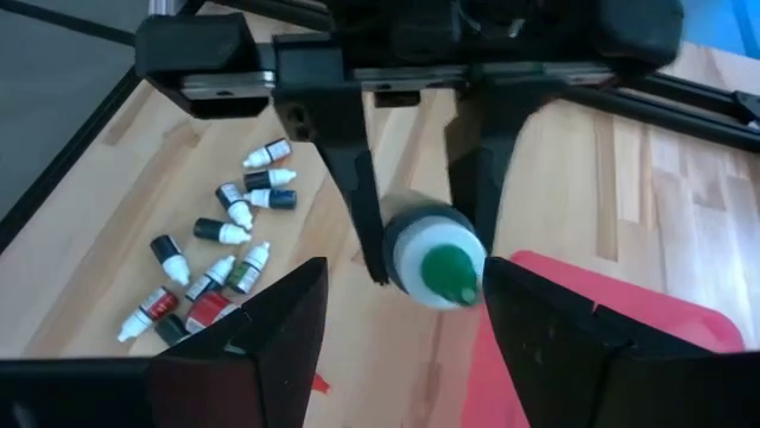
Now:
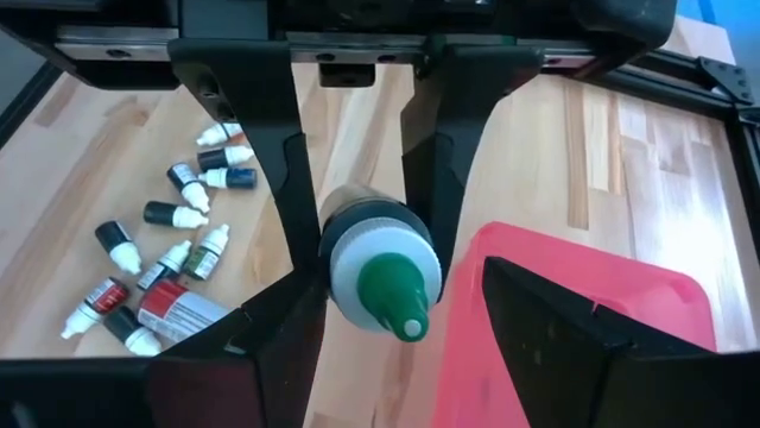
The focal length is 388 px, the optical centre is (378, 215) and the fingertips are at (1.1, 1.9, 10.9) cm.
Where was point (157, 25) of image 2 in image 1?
[254, 70]
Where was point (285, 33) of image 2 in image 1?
[353, 71]
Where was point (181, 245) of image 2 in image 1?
[225, 259]
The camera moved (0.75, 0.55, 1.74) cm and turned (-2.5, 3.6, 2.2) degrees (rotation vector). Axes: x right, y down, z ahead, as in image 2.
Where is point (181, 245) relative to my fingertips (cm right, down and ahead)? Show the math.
In image 1: (225, 259)
Lens distortion: small, but there's too little parallax to triangulate reliably
Depth ≈ 30.6 cm
Right of the camera ≈ -15.7 cm
Down from the camera ≈ 2.4 cm
Offset = (right, down, depth) - fingertips = (-15.7, 2.4, 30.6) - (1.1, 1.9, 10.9) = (-16.8, 0.5, 19.7) cm
Would the fingertips close on that exact spot? no
